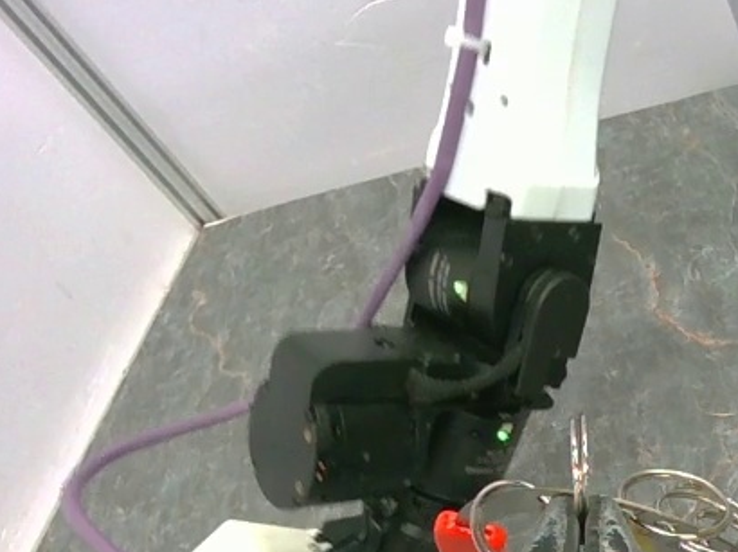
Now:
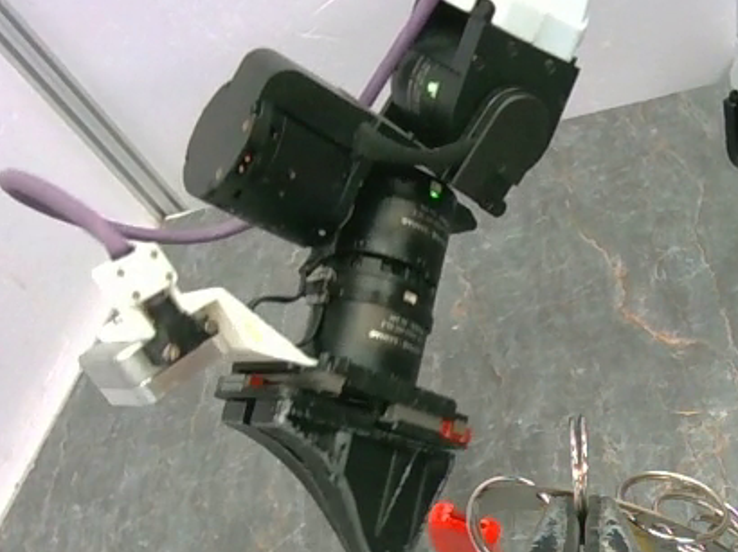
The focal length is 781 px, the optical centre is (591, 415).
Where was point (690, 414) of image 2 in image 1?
[725, 415]
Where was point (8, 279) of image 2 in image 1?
[53, 288]
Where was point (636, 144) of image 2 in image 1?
[668, 144]
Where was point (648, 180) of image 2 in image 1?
[681, 180]
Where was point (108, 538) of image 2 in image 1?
[151, 541]
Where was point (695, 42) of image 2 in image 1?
[727, 40]
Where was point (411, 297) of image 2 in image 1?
moved
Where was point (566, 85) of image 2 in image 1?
moved
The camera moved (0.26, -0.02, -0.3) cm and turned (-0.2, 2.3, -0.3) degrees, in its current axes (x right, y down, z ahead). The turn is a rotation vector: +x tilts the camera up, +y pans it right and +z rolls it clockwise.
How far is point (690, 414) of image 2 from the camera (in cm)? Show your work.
Same point in image 1: (725, 415)
Lens distortion: small
Corrected for the turn = (725, 415) rotated by (0.2, -2.3, 0.3) degrees = (693, 413)
Parallax in x = 693 - 690 = 3 px, too small to triangulate
Estimated depth ≈ 55.9 cm
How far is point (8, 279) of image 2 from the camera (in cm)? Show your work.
Same point in image 1: (53, 288)
Lens distortion: too large to triangulate
Estimated depth ≈ 77.8 cm
